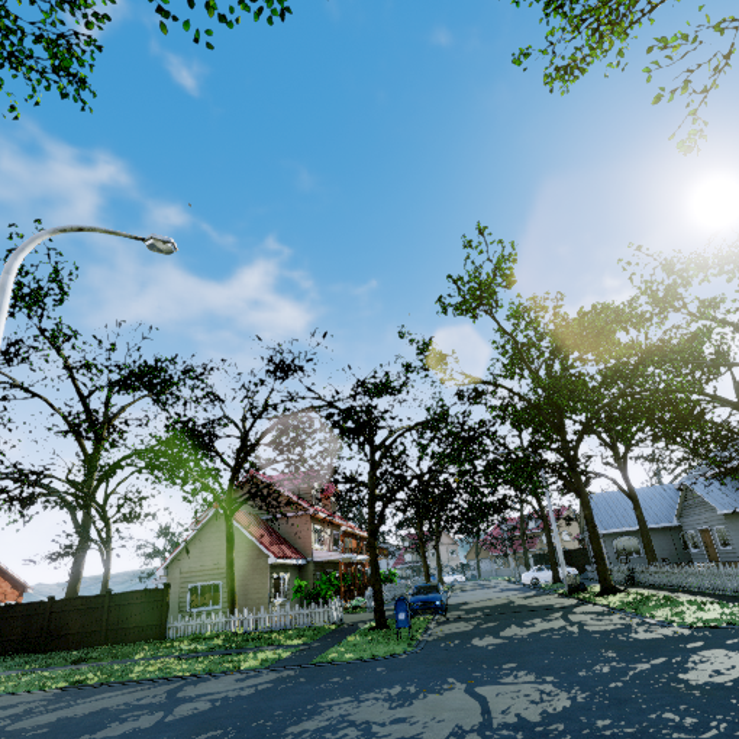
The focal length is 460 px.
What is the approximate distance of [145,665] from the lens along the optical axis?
48.0ft

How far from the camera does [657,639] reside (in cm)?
1010

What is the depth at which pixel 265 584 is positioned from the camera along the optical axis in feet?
81.1

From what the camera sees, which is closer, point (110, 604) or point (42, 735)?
point (42, 735)

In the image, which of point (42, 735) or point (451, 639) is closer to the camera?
point (42, 735)

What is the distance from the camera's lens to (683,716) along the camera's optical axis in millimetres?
5378

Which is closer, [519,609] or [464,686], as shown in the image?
[464,686]

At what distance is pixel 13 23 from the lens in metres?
17.8

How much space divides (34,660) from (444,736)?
71.4 ft

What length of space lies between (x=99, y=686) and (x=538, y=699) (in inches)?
491

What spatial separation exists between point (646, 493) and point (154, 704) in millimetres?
40091

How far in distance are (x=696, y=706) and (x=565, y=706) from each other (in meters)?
1.66

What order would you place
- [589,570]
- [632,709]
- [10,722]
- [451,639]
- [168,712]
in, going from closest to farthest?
[632,709], [168,712], [10,722], [451,639], [589,570]

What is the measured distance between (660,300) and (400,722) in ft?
44.1

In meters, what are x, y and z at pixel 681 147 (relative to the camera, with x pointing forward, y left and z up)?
(8.69, -5.87, 4.11)

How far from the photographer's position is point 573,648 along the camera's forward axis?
10239mm

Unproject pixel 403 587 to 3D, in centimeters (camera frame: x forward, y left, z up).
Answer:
(4377, -343, -2148)

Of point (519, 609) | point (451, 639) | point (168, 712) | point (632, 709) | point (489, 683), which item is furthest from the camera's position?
point (519, 609)

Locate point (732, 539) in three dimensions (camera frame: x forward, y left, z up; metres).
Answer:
(26.56, -22.12, -10.47)

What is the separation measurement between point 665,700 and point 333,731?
473 cm

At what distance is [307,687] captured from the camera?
9.44 metres

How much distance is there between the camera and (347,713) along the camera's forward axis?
7237 millimetres

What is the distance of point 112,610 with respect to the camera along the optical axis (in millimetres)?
21836
